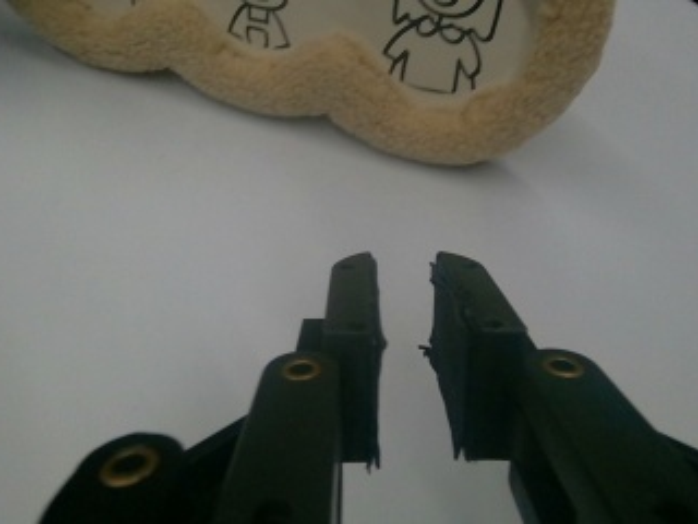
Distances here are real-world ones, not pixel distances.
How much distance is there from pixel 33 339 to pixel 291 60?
158 mm

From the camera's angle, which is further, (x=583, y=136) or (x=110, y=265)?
(x=583, y=136)

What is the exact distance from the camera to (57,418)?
162 mm

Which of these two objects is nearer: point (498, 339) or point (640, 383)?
point (498, 339)

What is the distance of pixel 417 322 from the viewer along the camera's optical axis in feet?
0.624

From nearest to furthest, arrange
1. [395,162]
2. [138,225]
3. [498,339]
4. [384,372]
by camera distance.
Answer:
1. [498,339]
2. [384,372]
3. [138,225]
4. [395,162]

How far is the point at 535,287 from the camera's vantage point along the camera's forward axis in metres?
0.203

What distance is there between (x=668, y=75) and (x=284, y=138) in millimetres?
252

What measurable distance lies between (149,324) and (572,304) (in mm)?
173

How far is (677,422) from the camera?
0.175m

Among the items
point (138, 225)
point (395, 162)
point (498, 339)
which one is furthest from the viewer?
point (395, 162)

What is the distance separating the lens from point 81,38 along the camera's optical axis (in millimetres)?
242

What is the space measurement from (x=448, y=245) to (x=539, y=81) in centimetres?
7.8

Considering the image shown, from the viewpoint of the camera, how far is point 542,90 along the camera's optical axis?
19.4 centimetres

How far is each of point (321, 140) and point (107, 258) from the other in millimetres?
113

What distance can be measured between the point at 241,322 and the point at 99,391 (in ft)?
0.176

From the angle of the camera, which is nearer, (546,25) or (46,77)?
(546,25)

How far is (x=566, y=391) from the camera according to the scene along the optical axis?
65 mm

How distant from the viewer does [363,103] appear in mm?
221

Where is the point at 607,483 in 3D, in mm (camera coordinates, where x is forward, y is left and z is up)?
(50, -28, -24)

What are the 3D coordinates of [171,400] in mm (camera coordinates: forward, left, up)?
(167, 62, -48)

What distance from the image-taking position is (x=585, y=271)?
0.209 m

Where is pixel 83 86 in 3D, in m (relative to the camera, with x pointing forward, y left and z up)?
(0.249, 0.138, 0.092)
